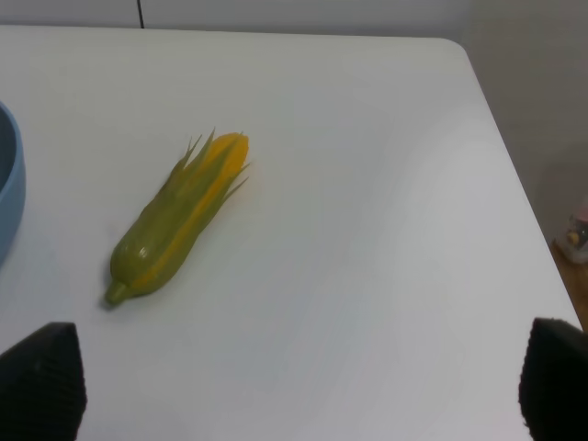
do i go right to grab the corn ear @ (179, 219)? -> No.
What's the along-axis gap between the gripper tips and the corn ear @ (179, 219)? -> 319 mm.
